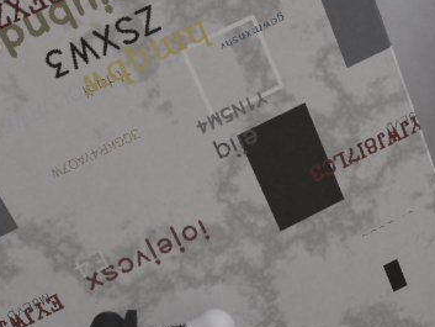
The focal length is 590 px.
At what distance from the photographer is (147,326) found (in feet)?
0.978

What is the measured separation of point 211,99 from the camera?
27.5 centimetres

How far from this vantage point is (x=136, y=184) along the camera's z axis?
0.916 feet

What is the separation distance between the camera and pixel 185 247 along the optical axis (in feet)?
0.956

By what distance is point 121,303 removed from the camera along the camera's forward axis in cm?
29.3

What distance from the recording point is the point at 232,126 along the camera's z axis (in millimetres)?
281
